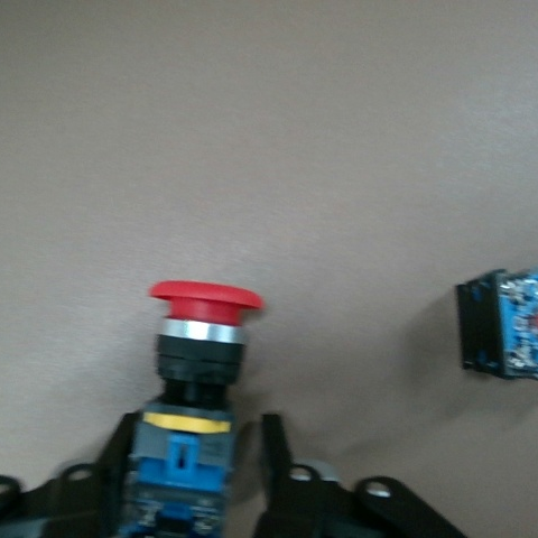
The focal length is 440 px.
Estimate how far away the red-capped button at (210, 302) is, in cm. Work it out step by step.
Actual span ≈ 3.4 cm
Opposite edges: (153, 296), (259, 308)
Span in the image = sqrt((259 - 153)^2 + (308 - 296)^2) = 107 px
Distance from the camera = focal length * actual span / span in the image = 440 * 3.4 / 107 = 14.0 cm
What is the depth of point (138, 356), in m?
0.17
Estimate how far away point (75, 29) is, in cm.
18.5
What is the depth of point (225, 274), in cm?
17.0
